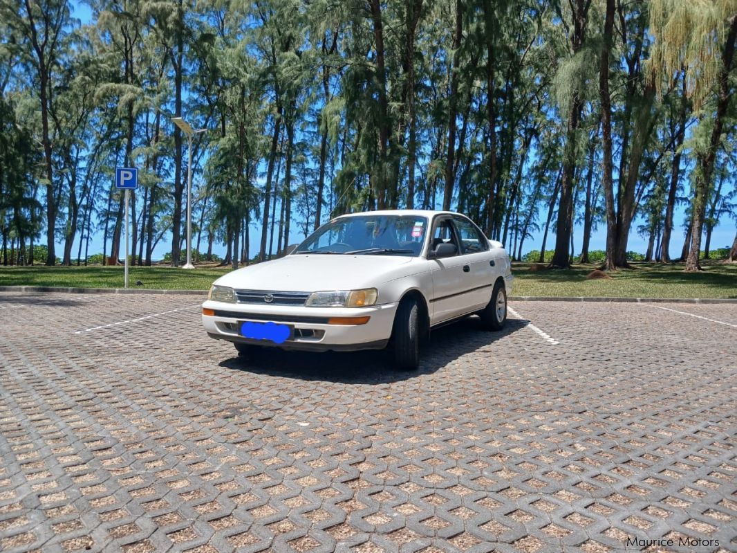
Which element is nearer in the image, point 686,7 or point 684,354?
point 684,354

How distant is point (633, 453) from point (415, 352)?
2.49 metres

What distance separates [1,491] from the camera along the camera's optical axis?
9.46 feet

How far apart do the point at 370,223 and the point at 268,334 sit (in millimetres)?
2271

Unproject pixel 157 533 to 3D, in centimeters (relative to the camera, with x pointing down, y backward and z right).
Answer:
(113, -250, -92)

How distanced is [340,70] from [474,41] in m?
5.78

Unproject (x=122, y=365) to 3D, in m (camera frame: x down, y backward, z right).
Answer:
(0.92, -5.91, -2.56)

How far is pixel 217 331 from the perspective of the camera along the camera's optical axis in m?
5.81

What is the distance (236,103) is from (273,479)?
33128mm

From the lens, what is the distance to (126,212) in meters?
15.5

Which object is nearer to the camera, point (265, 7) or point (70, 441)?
point (70, 441)

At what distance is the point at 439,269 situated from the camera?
6449mm

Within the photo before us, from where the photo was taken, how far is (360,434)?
385cm

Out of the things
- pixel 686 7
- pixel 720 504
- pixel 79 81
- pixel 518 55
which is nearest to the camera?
pixel 720 504

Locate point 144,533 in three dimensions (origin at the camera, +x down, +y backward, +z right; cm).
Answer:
(112, -249, -98)

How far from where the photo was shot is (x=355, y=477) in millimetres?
3148

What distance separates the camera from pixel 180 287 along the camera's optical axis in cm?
1520

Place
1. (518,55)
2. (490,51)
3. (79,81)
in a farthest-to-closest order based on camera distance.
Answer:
(79,81) → (518,55) → (490,51)

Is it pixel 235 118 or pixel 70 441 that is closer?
pixel 70 441

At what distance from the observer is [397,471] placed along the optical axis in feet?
10.6

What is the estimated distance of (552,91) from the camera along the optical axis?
68.9ft

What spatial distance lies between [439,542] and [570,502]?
826 millimetres

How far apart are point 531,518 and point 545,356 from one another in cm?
412
